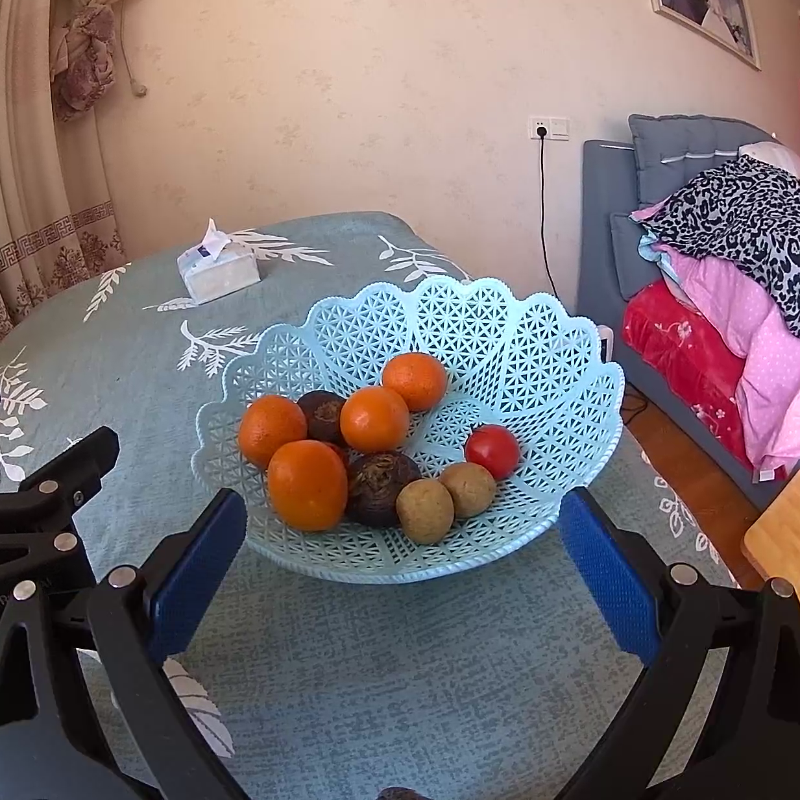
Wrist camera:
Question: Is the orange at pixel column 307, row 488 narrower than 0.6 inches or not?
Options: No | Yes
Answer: No

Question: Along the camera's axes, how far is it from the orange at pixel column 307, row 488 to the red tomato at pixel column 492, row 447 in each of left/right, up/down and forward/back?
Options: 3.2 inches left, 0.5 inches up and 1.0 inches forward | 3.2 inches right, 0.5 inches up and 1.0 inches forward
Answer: 3.2 inches right, 0.5 inches up and 1.0 inches forward

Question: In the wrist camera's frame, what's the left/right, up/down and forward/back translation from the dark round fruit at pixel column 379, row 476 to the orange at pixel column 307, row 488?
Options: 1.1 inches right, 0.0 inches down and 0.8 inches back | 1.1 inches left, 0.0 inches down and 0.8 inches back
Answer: 1.1 inches left, 0.0 inches down and 0.8 inches back

